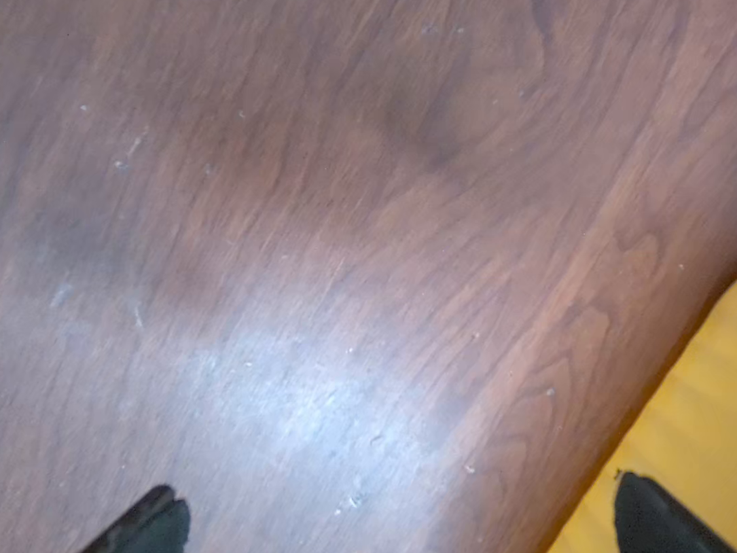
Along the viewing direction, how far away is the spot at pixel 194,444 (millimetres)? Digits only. 151
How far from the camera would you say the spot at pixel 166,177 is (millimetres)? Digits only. 123
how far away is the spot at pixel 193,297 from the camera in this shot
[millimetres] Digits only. 135
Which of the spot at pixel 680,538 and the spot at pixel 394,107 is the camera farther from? spot at pixel 394,107
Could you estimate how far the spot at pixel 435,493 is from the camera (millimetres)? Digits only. 180
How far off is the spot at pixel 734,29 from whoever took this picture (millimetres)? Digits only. 142
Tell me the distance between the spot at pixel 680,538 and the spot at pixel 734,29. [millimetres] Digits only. 158
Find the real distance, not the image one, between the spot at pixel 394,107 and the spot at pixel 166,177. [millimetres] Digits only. 64
